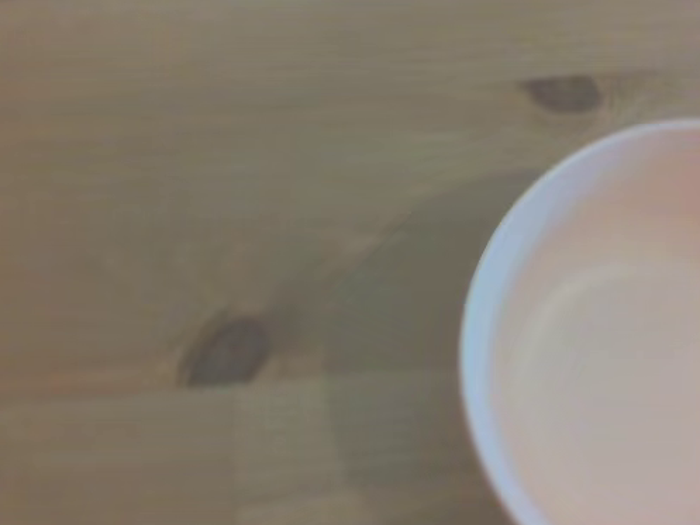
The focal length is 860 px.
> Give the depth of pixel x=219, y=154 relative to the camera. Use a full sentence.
Relative to the camera, pixel x=219, y=154 sits at a depth of 29.4 centimeters.
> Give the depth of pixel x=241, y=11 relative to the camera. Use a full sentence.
Relative to the camera, pixel x=241, y=11 sits at a depth of 31.0 centimeters.
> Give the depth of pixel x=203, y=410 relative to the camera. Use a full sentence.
Relative to the camera, pixel x=203, y=410 sits at a depth of 27.3 centimeters.
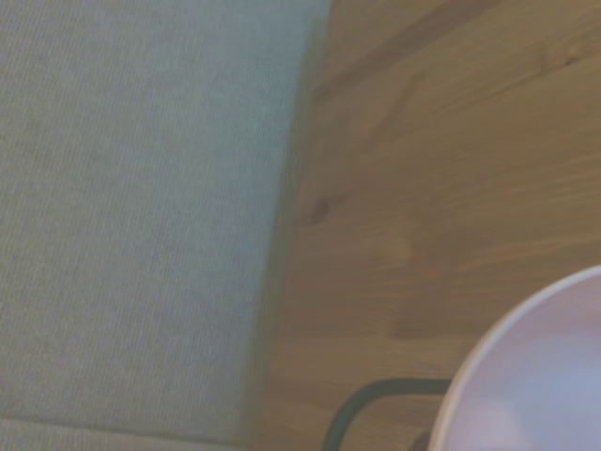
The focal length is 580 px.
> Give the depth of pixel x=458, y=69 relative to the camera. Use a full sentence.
Relative to the camera, pixel x=458, y=69 sits at a depth of 36.4 centimeters.
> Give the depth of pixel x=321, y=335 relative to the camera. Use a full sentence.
Relative to the camera, pixel x=321, y=335 sits at a depth of 41.2 centimeters.
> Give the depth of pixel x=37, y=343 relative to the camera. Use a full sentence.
Relative to the camera, pixel x=37, y=343 sits at a depth of 44.7 centimeters.
